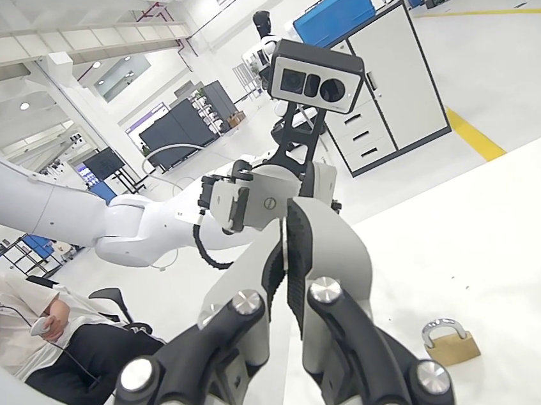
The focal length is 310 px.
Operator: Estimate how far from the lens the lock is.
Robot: roughly 0.287 m
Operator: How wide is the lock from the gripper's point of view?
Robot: roughly 0.045 m
